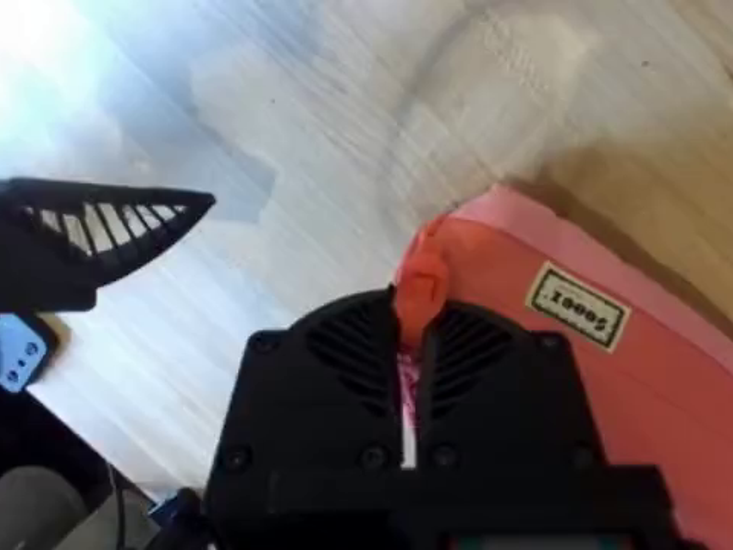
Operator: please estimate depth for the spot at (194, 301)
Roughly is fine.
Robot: approximately 33 cm
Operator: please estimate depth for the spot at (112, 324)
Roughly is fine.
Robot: approximately 36 cm
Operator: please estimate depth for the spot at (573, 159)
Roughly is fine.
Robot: approximately 23 cm
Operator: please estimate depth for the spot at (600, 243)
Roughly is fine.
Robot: approximately 24 cm
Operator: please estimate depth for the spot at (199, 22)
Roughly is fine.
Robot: approximately 26 cm
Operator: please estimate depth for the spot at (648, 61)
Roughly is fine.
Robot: approximately 21 cm
